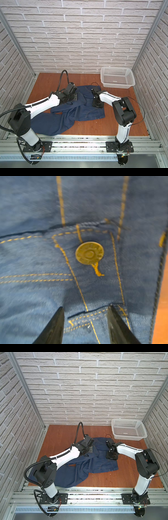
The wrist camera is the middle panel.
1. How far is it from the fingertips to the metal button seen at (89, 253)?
approximately 6cm
